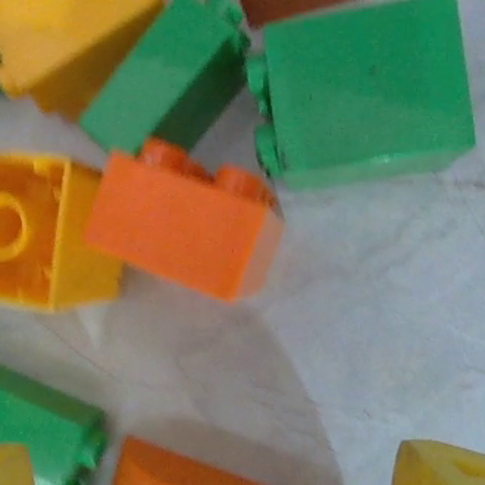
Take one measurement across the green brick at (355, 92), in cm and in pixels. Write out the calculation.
Physical span ≈ 4.2 cm
Edge pixels: (259, 107), (466, 77)
Span in pixels = √((466 - 259)² + (107 - 77)²) = 209 px
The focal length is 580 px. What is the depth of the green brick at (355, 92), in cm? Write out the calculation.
Distance from the camera = focal length · physical span / span in pixels = 580 · 4.2 / 209 = 11.7 cm
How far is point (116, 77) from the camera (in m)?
0.126
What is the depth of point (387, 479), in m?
0.143
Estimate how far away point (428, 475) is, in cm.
7.9
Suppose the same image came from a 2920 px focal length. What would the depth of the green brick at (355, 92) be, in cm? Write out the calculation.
Distance from the camera = focal length · physical span / span in pixels = 2920 · 4.2 / 209 = 58.7 cm
